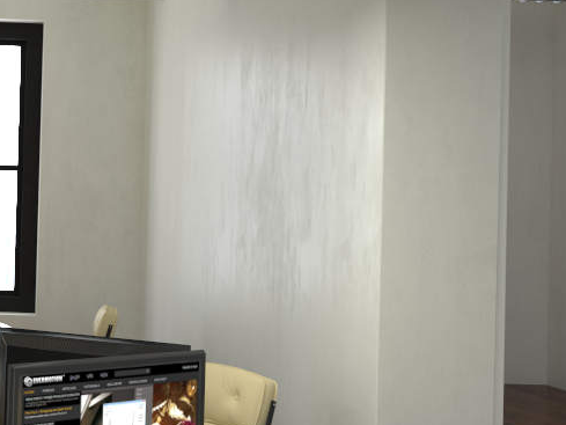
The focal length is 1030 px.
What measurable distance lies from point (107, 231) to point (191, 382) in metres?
8.24

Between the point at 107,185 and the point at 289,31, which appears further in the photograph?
the point at 107,185

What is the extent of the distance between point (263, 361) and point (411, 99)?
2.35m

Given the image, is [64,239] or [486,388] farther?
[64,239]

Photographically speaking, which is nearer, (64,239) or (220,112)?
(220,112)

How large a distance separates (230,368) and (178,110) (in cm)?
489

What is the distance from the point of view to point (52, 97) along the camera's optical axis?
1127cm

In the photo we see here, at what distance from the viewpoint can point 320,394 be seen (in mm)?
5644

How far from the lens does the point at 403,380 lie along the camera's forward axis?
4.95 metres

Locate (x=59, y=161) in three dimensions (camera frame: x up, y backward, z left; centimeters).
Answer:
(57, -1129, 245)

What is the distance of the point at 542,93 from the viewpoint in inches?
507

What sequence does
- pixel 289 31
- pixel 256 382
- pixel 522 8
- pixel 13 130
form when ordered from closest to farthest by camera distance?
pixel 256 382 < pixel 289 31 < pixel 522 8 < pixel 13 130

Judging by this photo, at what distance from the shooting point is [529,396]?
11.8 meters

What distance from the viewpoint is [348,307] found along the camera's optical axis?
528 cm

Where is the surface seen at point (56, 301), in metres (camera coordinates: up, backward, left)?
(-1.00, -11.27, 2.48)

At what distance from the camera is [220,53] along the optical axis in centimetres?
807

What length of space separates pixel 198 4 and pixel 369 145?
425 cm

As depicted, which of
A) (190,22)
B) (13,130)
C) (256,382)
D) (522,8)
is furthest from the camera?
(13,130)

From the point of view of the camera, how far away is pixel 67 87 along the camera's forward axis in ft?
37.2

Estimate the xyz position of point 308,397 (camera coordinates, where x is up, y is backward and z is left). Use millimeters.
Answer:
(-1009, -5822, -125)

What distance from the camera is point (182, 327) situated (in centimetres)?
918

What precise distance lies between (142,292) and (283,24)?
17.9 ft

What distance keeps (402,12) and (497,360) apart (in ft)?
5.40
